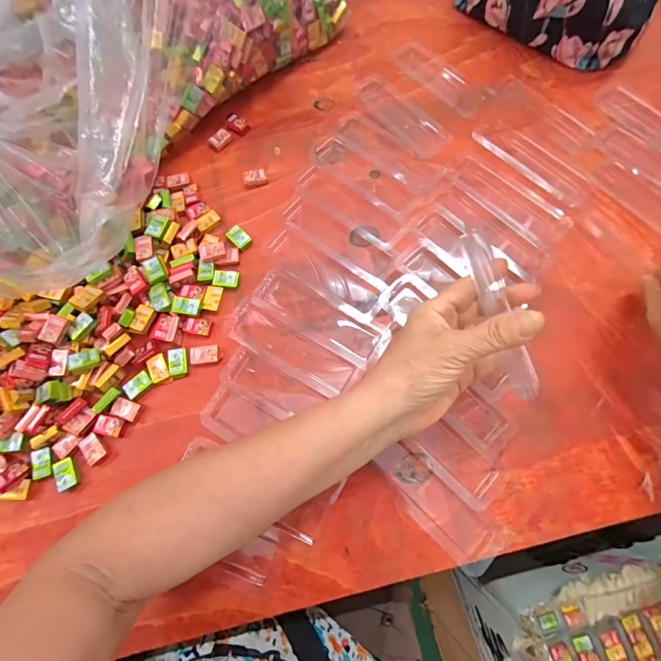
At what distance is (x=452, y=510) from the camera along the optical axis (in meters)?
0.299

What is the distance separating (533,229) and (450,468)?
0.832ft

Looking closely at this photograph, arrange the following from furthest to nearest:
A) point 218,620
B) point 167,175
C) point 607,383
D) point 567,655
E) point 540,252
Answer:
point 567,655, point 167,175, point 540,252, point 607,383, point 218,620

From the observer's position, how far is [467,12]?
466 millimetres

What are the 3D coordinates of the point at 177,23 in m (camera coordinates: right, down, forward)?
(-0.156, -0.312, 0.367)

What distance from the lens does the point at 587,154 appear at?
395 mm

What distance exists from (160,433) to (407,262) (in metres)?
0.283

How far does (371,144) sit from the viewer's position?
1.361 ft

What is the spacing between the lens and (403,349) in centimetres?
24.0

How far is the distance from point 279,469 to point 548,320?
28.2 cm

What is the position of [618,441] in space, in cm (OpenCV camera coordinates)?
(24.5, 9.5, 30.7)

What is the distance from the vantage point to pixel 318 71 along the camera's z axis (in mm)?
453

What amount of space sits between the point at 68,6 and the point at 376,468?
0.524 meters

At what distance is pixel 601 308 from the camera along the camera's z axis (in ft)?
1.127

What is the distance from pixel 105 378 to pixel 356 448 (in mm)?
243

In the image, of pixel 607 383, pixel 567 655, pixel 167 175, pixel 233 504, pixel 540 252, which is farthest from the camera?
pixel 567 655

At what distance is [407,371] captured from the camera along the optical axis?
9.07 inches

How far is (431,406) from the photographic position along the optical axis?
0.792 feet

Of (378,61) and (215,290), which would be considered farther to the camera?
(378,61)

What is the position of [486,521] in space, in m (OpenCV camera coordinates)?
(0.127, 0.156, 0.294)

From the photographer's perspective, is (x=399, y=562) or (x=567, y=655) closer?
(x=399, y=562)

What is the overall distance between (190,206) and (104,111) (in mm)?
109

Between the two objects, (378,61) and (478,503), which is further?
(378,61)
